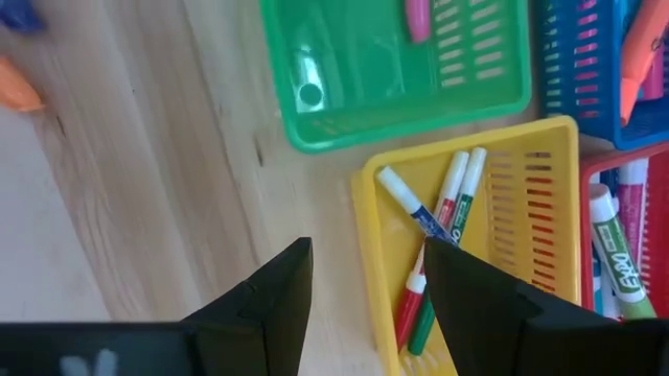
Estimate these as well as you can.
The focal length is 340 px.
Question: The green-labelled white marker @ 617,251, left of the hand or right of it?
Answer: I'd say right.

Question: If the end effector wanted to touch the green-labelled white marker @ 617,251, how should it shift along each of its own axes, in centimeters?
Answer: Go 17.0 centimeters right, 5.7 centimeters down and 9.3 centimeters forward.

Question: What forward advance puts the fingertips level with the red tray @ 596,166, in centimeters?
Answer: 7.0 centimeters ahead.

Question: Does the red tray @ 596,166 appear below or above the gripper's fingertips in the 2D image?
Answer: The red tray @ 596,166 appears above the gripper's fingertips in the 2D image.

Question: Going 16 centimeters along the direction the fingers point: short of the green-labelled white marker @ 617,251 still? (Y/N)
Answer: N

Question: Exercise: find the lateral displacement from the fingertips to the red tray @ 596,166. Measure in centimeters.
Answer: Around 12.3 centimeters right.

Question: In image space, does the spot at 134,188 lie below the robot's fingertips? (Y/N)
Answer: N.

